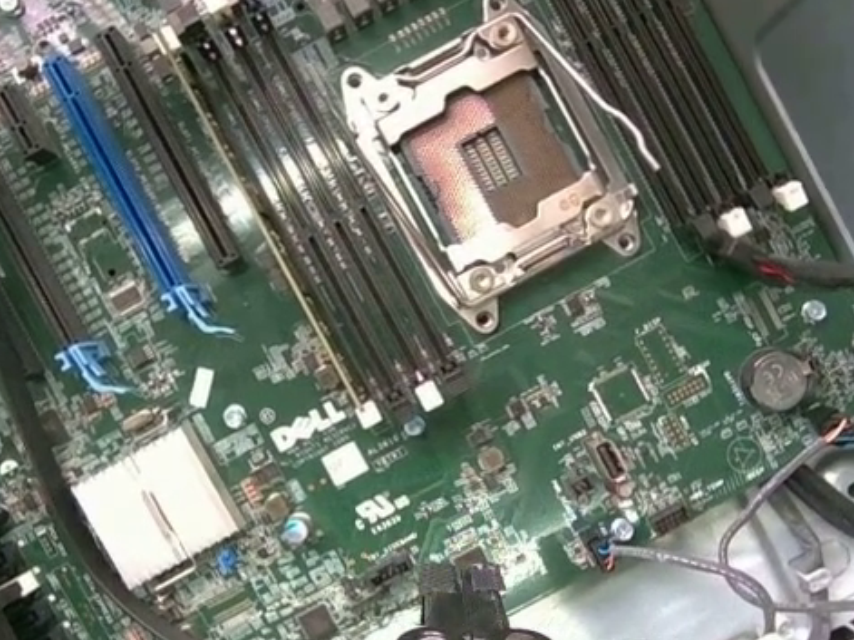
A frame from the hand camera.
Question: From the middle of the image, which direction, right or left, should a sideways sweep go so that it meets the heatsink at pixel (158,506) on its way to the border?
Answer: Left

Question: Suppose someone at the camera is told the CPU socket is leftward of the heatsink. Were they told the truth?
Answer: No

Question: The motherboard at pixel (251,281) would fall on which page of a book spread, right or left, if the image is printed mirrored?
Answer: Right

